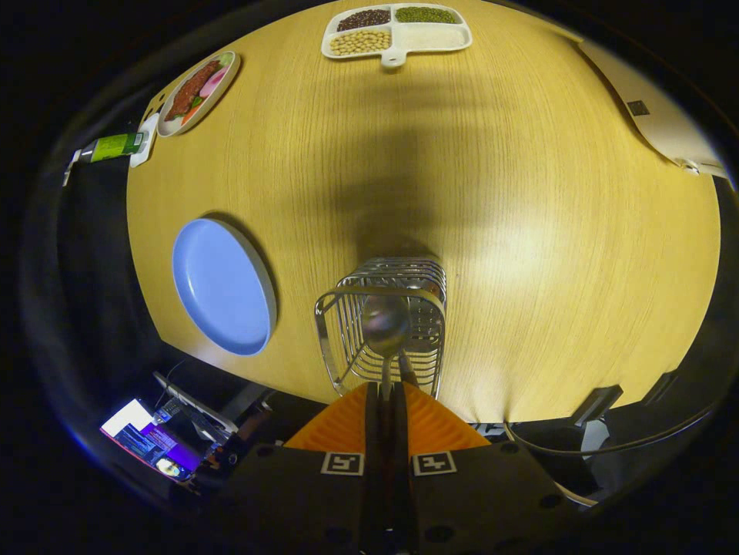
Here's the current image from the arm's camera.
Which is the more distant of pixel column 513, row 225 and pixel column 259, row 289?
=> Pixel column 259, row 289
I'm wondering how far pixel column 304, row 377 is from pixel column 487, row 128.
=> ~40.1 centimeters
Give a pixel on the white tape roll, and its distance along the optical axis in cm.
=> I don't see a white tape roll.
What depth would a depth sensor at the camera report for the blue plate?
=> ~31.4 centimeters
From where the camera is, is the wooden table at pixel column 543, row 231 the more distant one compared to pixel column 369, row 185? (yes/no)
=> No
